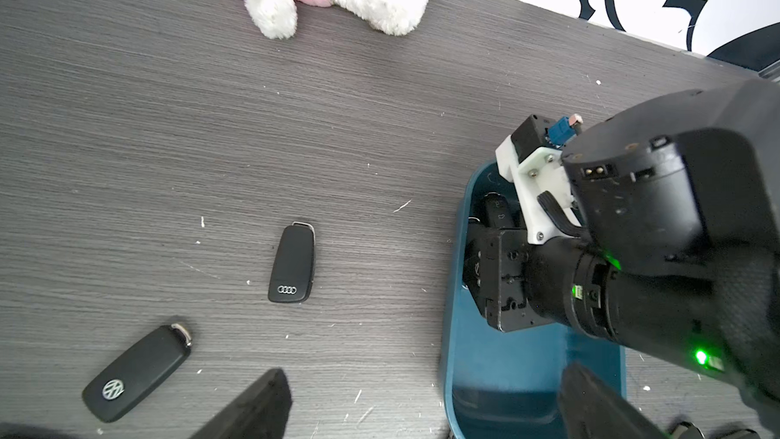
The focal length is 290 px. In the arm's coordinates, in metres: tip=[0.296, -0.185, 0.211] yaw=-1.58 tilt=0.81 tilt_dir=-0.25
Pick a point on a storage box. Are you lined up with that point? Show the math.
Storage box: pixel (493, 398)
Going straight down, the gripper lands at: (367, 344)
Error right in the picture ~ 0.124 m
Error up in the picture ~ -0.047 m
Picture right, in the arm's axes = (cos(yaw), sin(yaw)) = (cos(-1.58), sin(-1.58)) = (-0.009, -1.000)
Picture up, in the arm's axes = (-sin(yaw), cos(yaw)) = (1.000, -0.009)
Move = error right * picture right + error up * picture up = 0.124 * (-0.009, -1.000) + (-0.047) * (1.000, -0.009) = (-0.048, -0.124) m
Target = tip + move = (0.296, -0.185) + (-0.048, -0.124) = (0.248, -0.309) m
Length of the move = sqrt((-0.048)**2 + (-0.124)**2) = 0.133 m
Lined up (within 0.02 m)? 0.133 >= 0.02, so no
